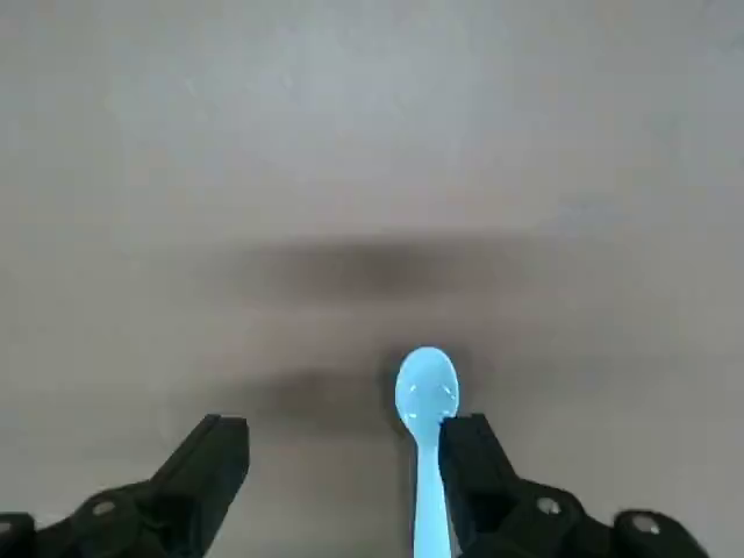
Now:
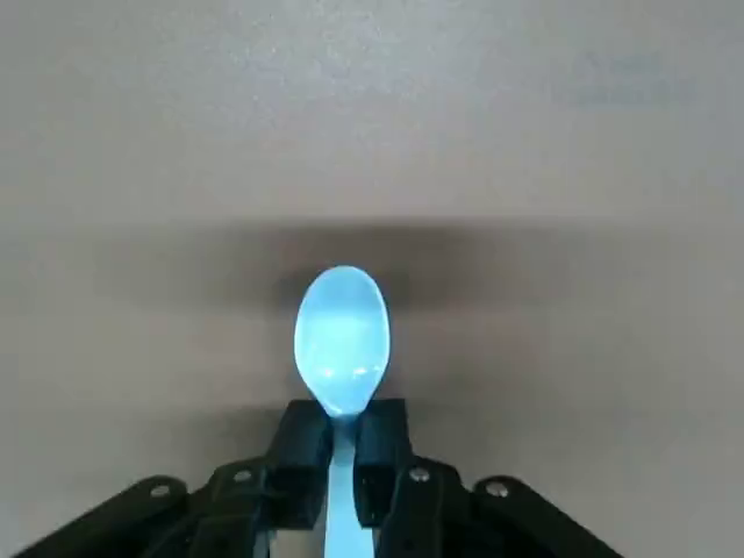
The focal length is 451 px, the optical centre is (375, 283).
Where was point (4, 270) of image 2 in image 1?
[181, 355]
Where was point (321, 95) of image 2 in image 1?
[390, 236]
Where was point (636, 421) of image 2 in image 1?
[609, 427]
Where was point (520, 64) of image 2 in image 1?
[514, 210]
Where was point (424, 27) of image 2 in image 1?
[453, 192]
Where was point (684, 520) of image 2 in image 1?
[648, 493]
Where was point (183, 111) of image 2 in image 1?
[302, 250]
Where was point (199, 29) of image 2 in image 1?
[313, 201]
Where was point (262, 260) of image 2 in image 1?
[354, 339]
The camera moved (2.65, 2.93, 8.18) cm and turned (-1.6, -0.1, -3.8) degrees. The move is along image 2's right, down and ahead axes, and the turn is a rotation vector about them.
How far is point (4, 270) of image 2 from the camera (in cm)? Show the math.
Match in image 1: (181, 355)
Lens distortion: small
Corrected for the turn = (181, 355) rotated by (1.6, 0.1, 3.8) degrees = (179, 329)
Parallax in x = 179 − 4 = 175 px
Pixels from centre = 179 − 375 = -196 px
Depth = (focal length × move right − pixels from centre × move ahead) ÷ parallax = (451 × 2.65 − (-196) × 8.18) ÷ 175 = (1195.15 − (-1603.28)) ÷ 175 = 2798.43 ÷ 175 = 16.0 cm
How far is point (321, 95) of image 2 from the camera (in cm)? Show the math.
Match in image 1: (390, 236)
Lens distortion: small
Corrected for the turn = (390, 236) rotated by (1.6, 0.1, 3.8) degrees = (394, 224)
Parallax in y = 224 − 95 = 129 px
Pixels from centre = 224 − 283 = -59 px
Depth = (focal length × move down − pixels from centre × move ahead) ÷ parallax = (451 × 2.93 − (-59) × 8.18) ÷ 129 = (1321.43 − (-482.62)) ÷ 129 = 1804.05 ÷ 129 = 14.0 cm
